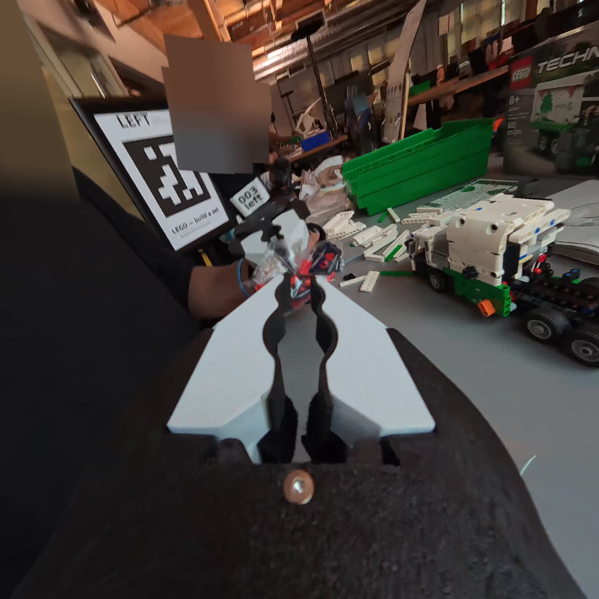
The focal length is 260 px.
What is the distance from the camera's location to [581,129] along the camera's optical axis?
1.287 feet

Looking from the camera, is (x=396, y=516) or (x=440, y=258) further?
(x=440, y=258)

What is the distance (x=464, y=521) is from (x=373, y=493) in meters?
0.01

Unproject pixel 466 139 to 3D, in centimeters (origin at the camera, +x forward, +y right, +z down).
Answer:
(53.3, 33.6, -32.1)

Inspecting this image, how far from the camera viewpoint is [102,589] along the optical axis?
0.124ft

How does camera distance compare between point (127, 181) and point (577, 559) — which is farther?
point (127, 181)

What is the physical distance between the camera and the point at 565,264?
0.29m

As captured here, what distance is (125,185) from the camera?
0.52 m

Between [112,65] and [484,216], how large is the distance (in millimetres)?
4935

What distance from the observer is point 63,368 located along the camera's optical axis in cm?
21.4

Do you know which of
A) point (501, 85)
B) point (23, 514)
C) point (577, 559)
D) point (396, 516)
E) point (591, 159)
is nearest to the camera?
point (396, 516)

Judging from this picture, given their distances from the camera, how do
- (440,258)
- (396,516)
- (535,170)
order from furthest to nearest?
1. (535,170)
2. (440,258)
3. (396,516)

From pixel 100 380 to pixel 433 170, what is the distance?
0.67m

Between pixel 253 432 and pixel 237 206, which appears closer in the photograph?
pixel 253 432

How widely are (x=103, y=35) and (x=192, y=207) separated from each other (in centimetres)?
442.8

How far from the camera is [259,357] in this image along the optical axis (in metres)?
0.08

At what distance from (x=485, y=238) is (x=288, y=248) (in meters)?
0.17

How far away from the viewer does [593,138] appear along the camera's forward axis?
1.247 ft

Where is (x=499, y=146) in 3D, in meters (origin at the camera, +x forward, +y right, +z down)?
(0.652, 0.495, -0.377)

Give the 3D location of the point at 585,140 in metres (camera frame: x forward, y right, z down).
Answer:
(0.391, 0.426, -0.235)

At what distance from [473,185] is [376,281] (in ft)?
1.21

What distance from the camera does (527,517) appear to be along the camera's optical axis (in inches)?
1.86

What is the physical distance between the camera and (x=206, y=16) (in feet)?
9.68
